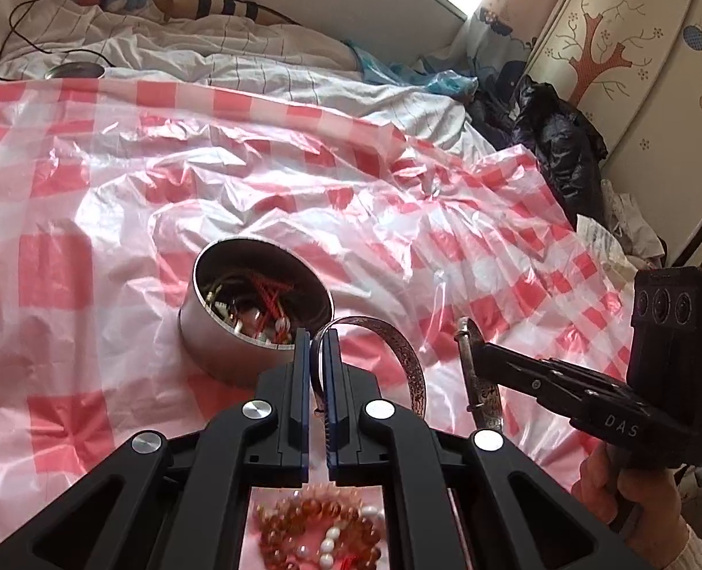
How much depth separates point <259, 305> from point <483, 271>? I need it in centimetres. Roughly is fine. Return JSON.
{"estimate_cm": 22}
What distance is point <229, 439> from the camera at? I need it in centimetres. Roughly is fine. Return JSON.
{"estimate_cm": 7}
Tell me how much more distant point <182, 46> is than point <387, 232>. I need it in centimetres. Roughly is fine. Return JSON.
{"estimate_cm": 10}
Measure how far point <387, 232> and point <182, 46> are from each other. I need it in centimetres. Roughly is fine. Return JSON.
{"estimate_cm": 57}
